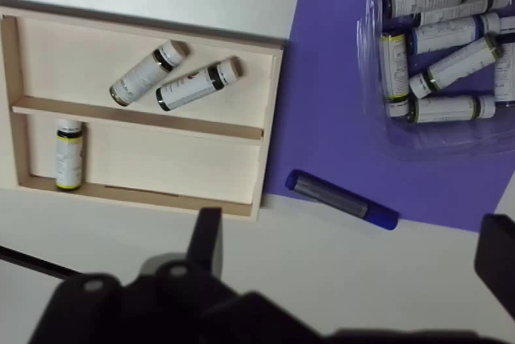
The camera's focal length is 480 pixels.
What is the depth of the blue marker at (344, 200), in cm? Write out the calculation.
Actual size ≈ 13.1 cm
Edge pixels: (287, 176), (397, 223)
Apparent size = sqrt((397 - 287)^2 + (223 - 176)^2) = 120 px
Distance from the camera = focal length * actual size / apparent size = 480 * 13.1 / 120 = 52.4 cm
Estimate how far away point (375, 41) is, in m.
0.437
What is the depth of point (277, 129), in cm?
48.3
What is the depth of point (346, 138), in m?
0.484
